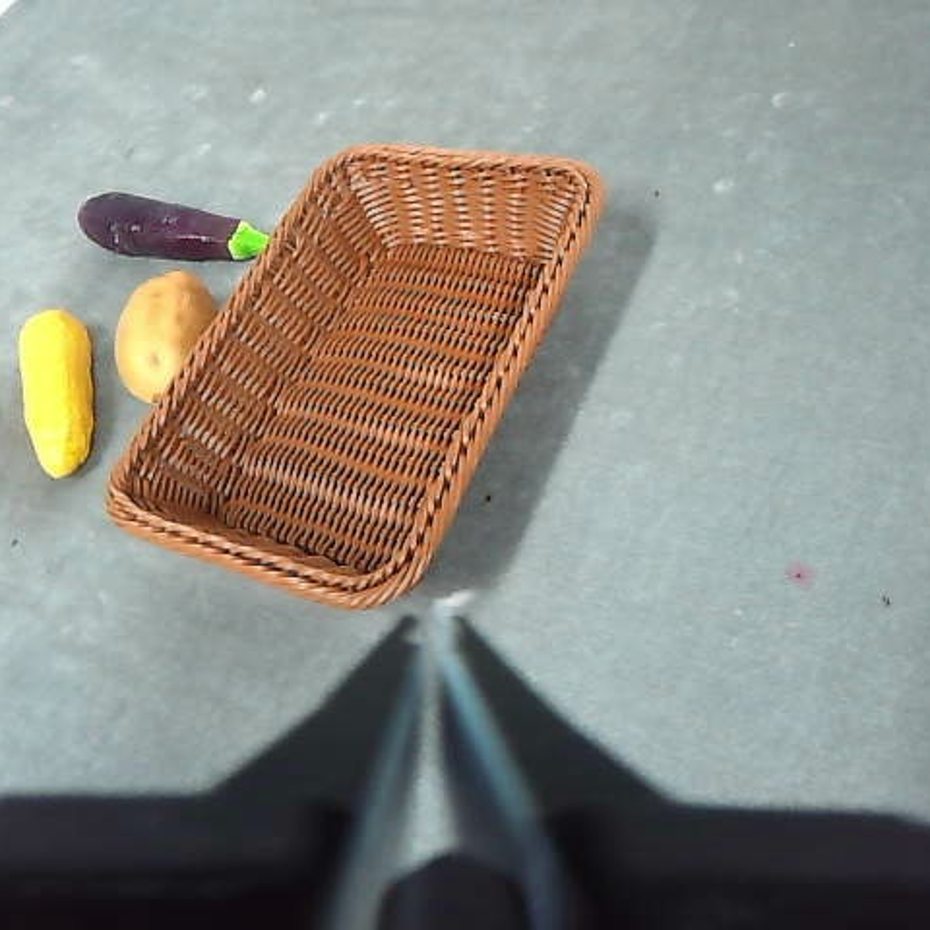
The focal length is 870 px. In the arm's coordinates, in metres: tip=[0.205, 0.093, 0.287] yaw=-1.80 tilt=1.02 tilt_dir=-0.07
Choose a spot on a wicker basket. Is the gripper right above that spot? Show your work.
Wicker basket: pixel (305, 460)
Going straight down, the gripper lands at: (606, 928)
Error right in the picture ≈ -0.149 m
Error up in the picture ≈ 0.246 m
Picture right, in the arm's axes = (cos(yaw), sin(yaw)) = (cos(-1.80), sin(-1.80)) = (-0.227, -0.974)
Picture up, in the arm's axes = (-sin(yaw), cos(yaw)) = (0.974, -0.227)
Move = error right · picture right + error up · picture up = -0.149 · (-0.227, -0.974) + 0.246 · (0.974, -0.227) = (0.273, 0.089) m
Goal = tip + move = (0.205, 0.093) + (0.273, 0.089) = (0.478, 0.182) m
Distance to move = √(0.273² + 0.089²) = 0.287 m
Lined up (within 0.02 m)? 0.287 ≥ 0.02, so no
